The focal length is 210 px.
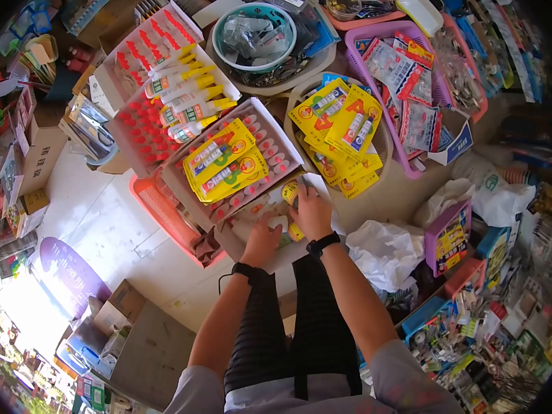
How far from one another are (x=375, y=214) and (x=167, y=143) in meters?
1.09

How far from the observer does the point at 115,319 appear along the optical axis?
35.91 inches

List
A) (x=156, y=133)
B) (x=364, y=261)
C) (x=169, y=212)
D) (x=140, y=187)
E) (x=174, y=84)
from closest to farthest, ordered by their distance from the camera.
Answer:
(x=174, y=84)
(x=156, y=133)
(x=140, y=187)
(x=169, y=212)
(x=364, y=261)

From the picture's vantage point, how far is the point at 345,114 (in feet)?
1.35

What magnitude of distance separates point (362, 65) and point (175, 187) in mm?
519

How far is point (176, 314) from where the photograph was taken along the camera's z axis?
3.936 feet

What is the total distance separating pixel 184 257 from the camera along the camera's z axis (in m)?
1.19

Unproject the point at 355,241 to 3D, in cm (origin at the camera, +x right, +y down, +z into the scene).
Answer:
(42.4, 17.9, 106.0)

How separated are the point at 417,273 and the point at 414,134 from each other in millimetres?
1115

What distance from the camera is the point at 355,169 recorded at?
1.564 feet

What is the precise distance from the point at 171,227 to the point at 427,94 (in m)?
0.96

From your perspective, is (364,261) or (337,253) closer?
(337,253)

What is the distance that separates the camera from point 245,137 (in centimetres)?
40.2

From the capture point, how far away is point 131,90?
399mm

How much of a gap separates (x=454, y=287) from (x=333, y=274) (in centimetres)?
106.0

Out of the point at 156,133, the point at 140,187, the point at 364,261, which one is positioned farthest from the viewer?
the point at 364,261

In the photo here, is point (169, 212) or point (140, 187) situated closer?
point (140, 187)

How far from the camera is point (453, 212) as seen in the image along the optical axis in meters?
0.91

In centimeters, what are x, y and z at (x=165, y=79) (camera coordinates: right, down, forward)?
(-19.3, -22.7, 28.8)

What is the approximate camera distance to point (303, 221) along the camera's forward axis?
442 mm

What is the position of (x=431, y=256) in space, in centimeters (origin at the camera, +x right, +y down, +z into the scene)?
(85.9, 26.3, 91.7)

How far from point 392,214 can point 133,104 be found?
1.38 metres
